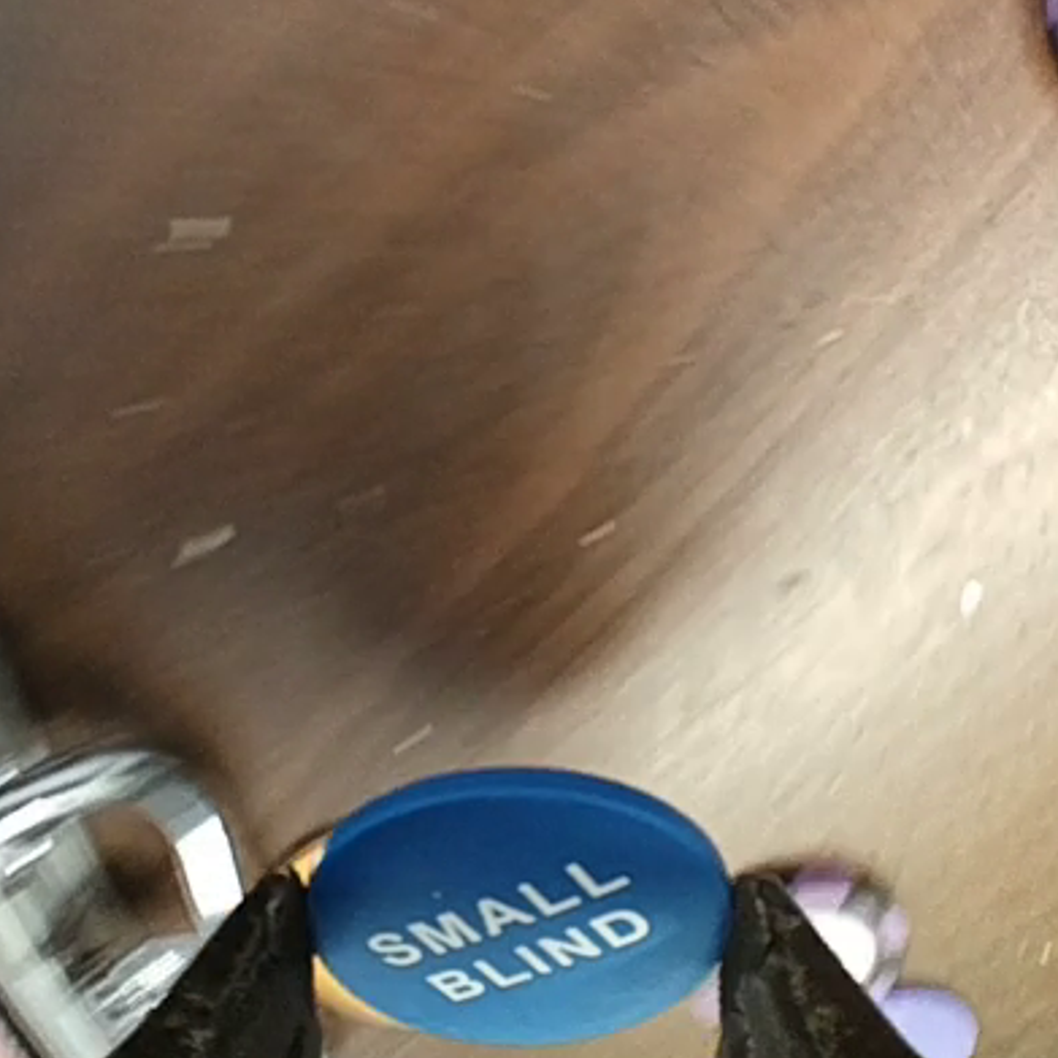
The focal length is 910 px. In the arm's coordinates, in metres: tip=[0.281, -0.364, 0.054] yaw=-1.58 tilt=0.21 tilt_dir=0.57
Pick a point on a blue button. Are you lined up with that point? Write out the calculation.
Blue button: at (493, 907)
Going straight down, the gripper lands at: (517, 926)
Offset right in the picture ~ -0.002 m
Offset up in the picture ~ 0.008 m
Picture right, in the arm's axes = (cos(yaw), sin(yaw)) = (cos(-1.58), sin(-1.58)) = (-0.009, -1.000)
Picture up, in the arm's axes = (-sin(yaw), cos(yaw)) = (1.000, -0.009)
Move = offset right * picture right + offset up * picture up = -0.002 * (-0.009, -1.000) + 0.008 * (1.000, -0.009) = (0.008, 0.002) m
Goal = tip + move = (0.281, -0.364) + (0.008, 0.002) = (0.289, -0.362) m
Distance to move = sqrt(0.008**2 + 0.002**2) = 0.008 m
Lined up (within 0.02 m)? 0.008 < 0.02, so yes
